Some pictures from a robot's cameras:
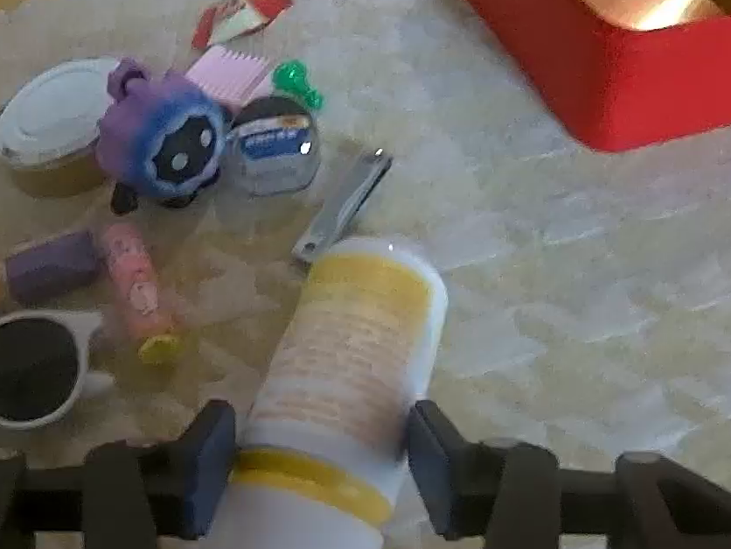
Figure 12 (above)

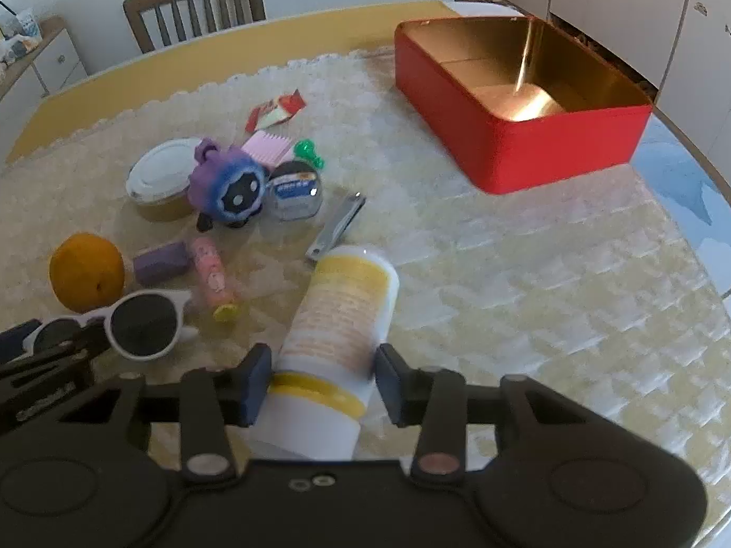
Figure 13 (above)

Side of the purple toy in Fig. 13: left.
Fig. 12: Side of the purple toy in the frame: left.
